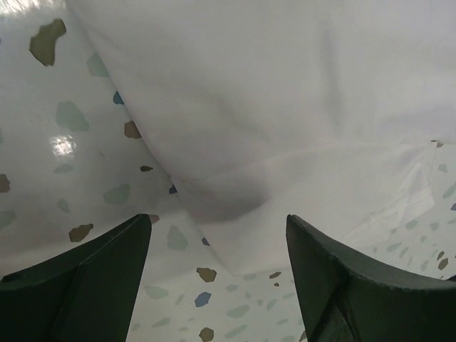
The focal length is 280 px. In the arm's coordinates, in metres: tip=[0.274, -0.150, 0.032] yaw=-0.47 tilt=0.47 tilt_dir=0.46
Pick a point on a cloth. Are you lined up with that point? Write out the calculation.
Cloth: at (276, 110)
Going straight down, the gripper lands at: (206, 195)
Offset right in the picture: about 0.041 m
Offset up in the picture: about 0.050 m
Picture right, in the arm's axes = (cos(yaw), sin(yaw)) = (cos(-0.47), sin(-0.47)) = (0.892, -0.453)
Picture up, in the arm's axes = (-sin(yaw), cos(yaw)) = (0.453, 0.892)
Move = offset right * picture right + offset up * picture up = 0.041 * (0.892, -0.453) + 0.050 * (0.453, 0.892) = (0.059, 0.026) m
Goal = tip + move = (0.274, -0.150) + (0.059, 0.026) = (0.333, -0.124) m
Length of the move = sqrt(0.059^2 + 0.026^2) = 0.064 m
Lined up (within 0.02 m)? 0.064 >= 0.02, so no
